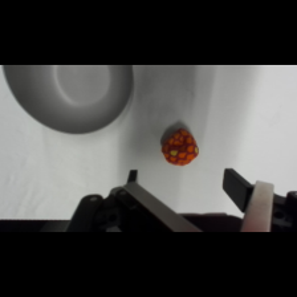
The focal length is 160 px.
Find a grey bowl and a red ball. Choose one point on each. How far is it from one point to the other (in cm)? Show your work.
Grey bowl: pixel (69, 96), depth: about 28.5 cm
Red ball: pixel (180, 147), depth: about 27.1 cm
Difference in the image plane: about 21.6 cm
Depth difference = 28.5 - 27.1 = 1.4 cm
Distance = sqrt(difference in the image plane^2 + depth difference^2) = sqrt(21.6^2 + 1.4^2) = 21.6 cm
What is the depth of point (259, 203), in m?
0.091
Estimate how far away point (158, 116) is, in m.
0.306
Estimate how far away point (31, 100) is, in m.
0.247
